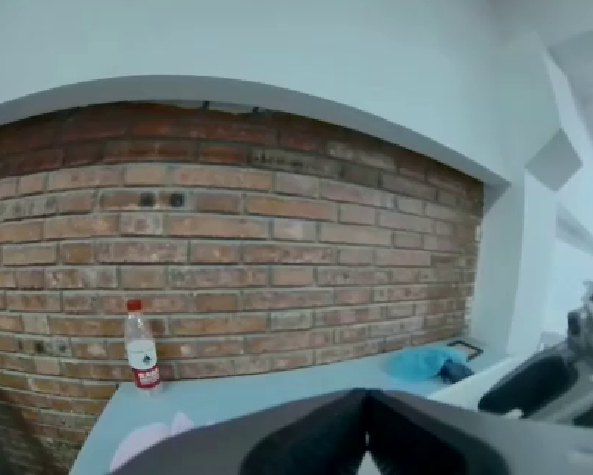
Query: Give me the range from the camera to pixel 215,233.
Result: 0.543 m, roughly.
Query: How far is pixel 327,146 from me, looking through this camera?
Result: About 0.605 m from the camera.
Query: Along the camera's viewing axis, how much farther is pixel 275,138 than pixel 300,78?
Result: by 0.129 m
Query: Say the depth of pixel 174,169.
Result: 0.527 m or so.
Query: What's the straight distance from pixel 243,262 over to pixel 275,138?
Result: Straight line: 0.319 m.
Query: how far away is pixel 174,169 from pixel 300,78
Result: Approximately 0.343 m.
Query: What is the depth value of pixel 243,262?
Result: Maybe 0.555 m.
